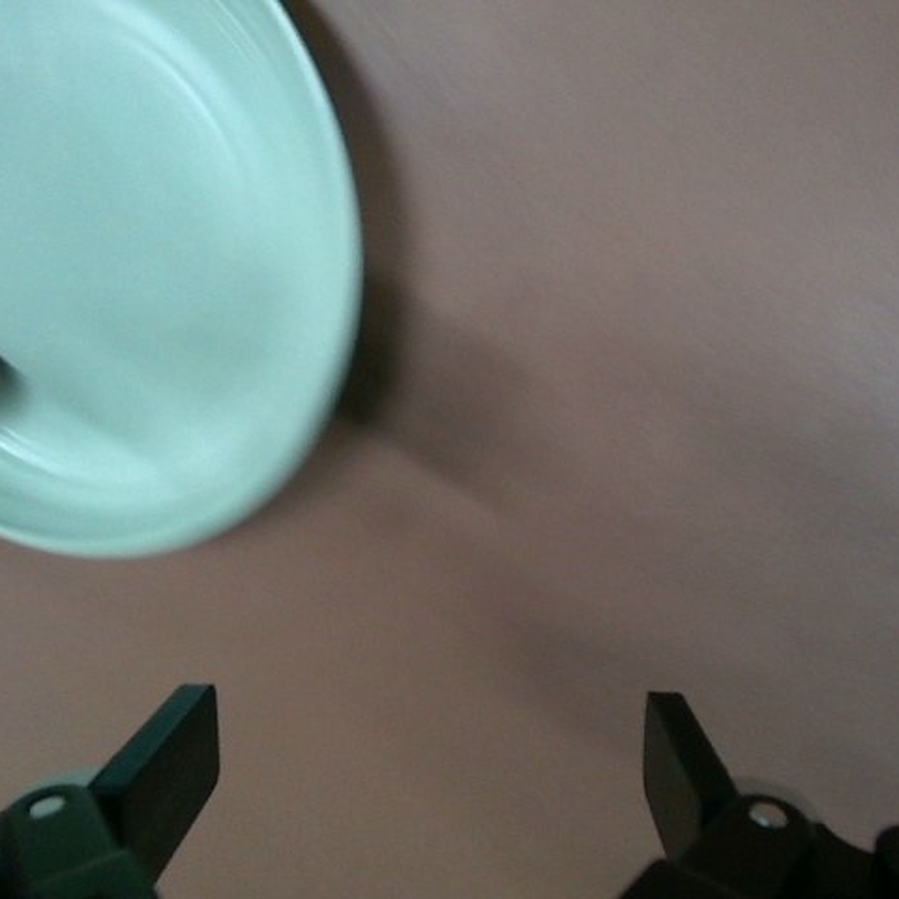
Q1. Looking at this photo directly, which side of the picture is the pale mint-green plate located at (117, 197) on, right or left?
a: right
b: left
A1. b

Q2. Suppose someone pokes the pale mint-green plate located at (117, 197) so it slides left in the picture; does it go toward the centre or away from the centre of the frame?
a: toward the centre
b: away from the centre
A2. b

